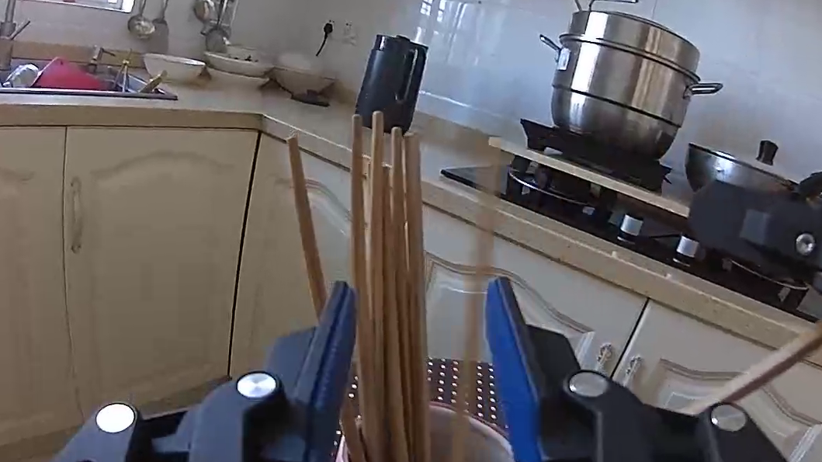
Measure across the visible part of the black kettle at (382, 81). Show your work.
Real size ~ 13.3 cm
Edges: (363, 77), (418, 89)
Size in the image = sqrt((418 - 363)**2 + (89 - 77)**2) = 56 px
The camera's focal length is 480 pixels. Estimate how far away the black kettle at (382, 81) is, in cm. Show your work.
Depth = focal length * real size / size in the image = 480 * 13.3 / 56 = 114.0 cm
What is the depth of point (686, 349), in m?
0.54
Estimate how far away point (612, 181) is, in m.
0.71
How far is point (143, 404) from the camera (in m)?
0.86
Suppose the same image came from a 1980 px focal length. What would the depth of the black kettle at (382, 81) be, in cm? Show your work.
Depth = focal length * real size / size in the image = 1980 * 13.3 / 56 = 470.2 cm
